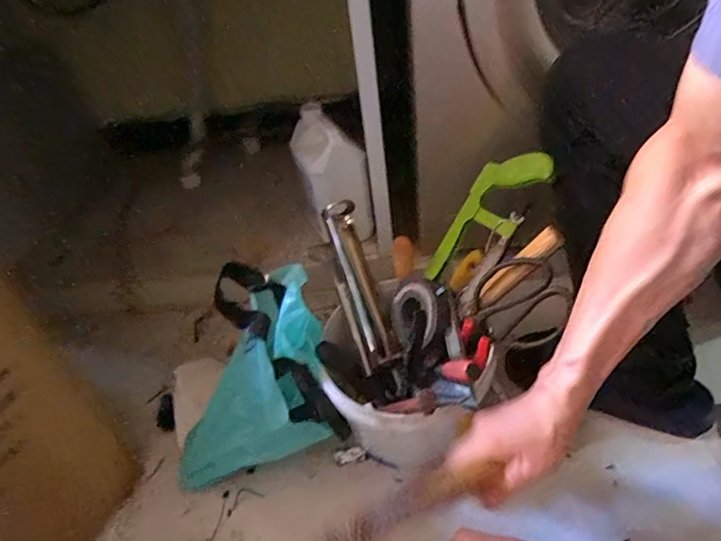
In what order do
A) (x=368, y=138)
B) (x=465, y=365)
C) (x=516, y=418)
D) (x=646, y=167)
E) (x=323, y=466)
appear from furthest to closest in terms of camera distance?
(x=368, y=138) → (x=323, y=466) → (x=465, y=365) → (x=516, y=418) → (x=646, y=167)

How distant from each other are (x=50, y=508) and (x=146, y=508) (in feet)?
0.371

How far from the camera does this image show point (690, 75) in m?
0.304

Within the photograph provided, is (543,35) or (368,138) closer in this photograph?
(543,35)

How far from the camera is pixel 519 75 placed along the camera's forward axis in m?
0.597

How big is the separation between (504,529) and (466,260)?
1.119 ft

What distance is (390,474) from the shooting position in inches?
24.51

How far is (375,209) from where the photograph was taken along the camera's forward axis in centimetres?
91.7

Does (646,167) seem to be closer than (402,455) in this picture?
Yes

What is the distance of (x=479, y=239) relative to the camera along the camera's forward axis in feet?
2.025

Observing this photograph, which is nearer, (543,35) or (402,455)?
(543,35)

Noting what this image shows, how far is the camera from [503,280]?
554 millimetres

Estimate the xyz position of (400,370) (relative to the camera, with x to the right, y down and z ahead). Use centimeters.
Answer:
(5.5, 13.3, 60.7)

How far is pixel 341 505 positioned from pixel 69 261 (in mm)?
581

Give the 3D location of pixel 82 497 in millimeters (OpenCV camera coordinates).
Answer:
(-369, 304, 633)

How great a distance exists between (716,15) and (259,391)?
55.1 cm

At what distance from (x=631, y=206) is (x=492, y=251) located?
0.213 metres

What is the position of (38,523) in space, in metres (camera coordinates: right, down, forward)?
(-0.402, 0.317, 0.597)

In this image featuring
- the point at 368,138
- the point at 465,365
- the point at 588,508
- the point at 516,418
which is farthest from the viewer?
the point at 368,138

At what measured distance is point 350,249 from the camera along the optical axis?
2.218ft

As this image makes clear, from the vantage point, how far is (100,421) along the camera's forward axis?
67.1 centimetres

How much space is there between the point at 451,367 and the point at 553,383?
116 millimetres

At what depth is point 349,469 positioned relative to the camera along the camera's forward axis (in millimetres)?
637
